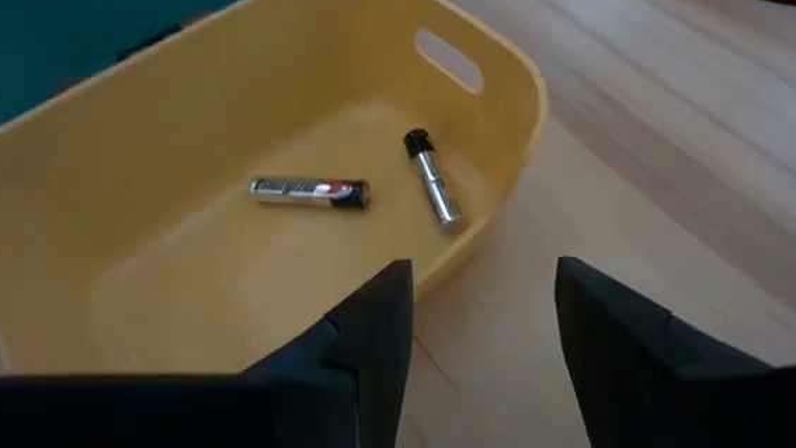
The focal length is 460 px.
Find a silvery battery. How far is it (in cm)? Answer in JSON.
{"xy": [274, 190], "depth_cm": 16.9}
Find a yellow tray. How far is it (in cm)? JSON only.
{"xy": [152, 274], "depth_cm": 16.0}
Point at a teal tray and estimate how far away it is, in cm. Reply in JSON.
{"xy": [83, 0], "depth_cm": 19.9}
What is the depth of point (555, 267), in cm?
15.6
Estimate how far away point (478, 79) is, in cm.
15.5
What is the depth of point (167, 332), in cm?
14.9
